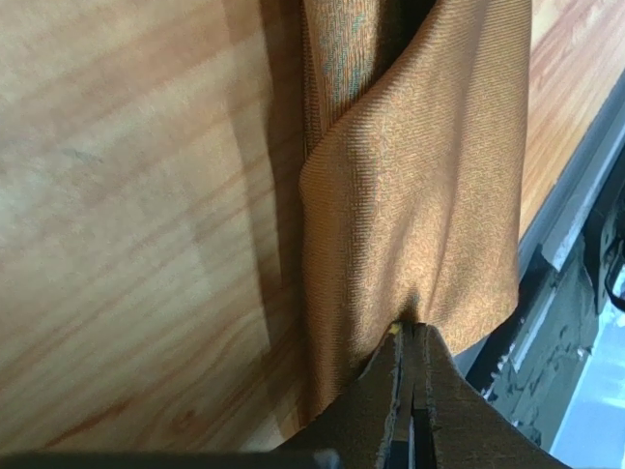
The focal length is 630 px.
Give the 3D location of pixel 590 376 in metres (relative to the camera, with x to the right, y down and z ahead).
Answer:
(0.189, 0.097, 0.399)

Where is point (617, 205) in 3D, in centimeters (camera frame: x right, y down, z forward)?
(16.9, -1.7, 32.7)

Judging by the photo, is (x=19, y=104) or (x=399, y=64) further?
(x=399, y=64)

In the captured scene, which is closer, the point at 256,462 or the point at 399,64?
the point at 256,462

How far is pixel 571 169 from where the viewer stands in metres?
0.281

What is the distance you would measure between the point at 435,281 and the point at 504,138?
4.2 centimetres

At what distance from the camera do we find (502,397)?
24.8 centimetres

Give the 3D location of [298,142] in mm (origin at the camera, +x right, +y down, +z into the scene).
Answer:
(-2, -17, 121)

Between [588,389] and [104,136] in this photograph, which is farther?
[588,389]

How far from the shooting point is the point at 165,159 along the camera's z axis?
0.318 ft

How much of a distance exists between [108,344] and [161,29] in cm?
4.5

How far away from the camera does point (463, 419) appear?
0.283 ft

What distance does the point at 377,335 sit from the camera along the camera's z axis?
131 millimetres

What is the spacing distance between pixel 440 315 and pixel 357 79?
2.81 inches

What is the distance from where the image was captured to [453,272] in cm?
15.9

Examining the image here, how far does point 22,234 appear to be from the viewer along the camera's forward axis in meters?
0.082

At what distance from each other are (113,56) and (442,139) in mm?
69

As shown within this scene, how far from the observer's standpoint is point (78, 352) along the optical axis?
0.299 feet

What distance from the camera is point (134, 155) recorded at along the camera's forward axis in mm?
93

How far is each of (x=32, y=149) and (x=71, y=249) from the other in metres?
0.014

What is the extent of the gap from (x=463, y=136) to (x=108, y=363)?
0.089 metres

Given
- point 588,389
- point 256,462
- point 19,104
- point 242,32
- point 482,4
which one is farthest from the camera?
point 588,389

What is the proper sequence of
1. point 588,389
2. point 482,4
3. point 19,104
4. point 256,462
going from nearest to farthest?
point 256,462 → point 19,104 → point 482,4 → point 588,389
